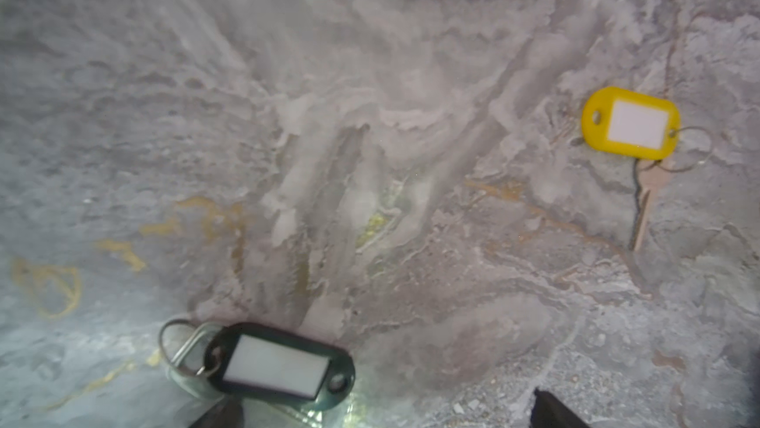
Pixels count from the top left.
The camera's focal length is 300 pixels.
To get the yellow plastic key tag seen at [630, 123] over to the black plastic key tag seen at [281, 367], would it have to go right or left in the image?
left
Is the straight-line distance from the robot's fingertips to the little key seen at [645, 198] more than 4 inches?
Yes
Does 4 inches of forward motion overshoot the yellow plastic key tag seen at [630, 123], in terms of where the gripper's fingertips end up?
Yes
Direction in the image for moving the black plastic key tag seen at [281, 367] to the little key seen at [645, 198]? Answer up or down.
up
